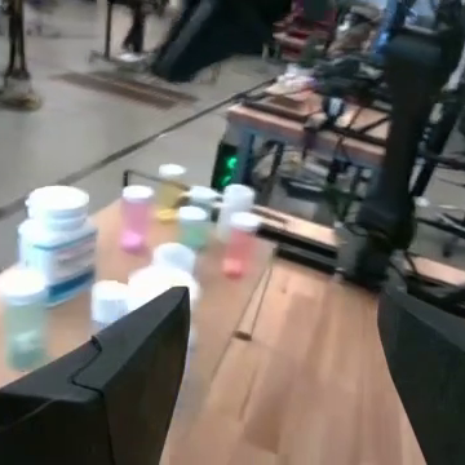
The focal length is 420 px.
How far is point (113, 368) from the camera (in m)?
0.06
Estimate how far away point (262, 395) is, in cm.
48.2
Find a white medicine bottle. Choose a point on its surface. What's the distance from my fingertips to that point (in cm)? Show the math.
Where the fingertips would meet: pixel (293, 309), depth ~ 11.0 cm
White medicine bottle: pixel (58, 231), depth ~ 30.4 cm
Ahead = object depth - fingertip depth = 30.4 - 11.0 = 19.4 cm
Right of the fingertips ~ -15.3 cm
Down from the fingertips ~ -2.2 cm
Distance = sqrt(ahead**2 + right**2 + down**2) = sqrt(19.4**2 + (-15.3)**2 + (-2.2)**2) = 24.8 cm
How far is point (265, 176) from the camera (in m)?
2.88
